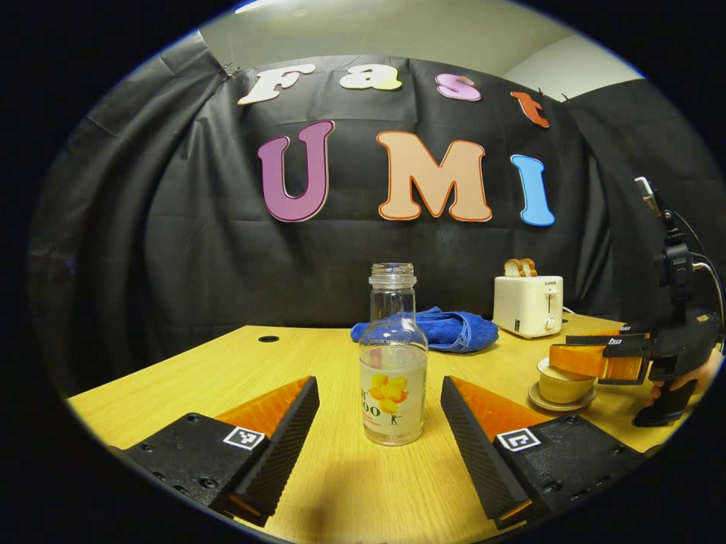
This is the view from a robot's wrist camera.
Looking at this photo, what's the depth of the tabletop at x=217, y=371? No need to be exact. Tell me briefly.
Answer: It's 33 cm away.
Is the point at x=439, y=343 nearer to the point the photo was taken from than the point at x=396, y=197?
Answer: yes
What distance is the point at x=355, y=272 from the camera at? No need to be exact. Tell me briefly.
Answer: Looks like 62 cm.
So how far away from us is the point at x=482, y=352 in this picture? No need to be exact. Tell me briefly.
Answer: 40 cm, roughly.
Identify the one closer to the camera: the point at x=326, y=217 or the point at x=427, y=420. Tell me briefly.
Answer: That's the point at x=427, y=420.
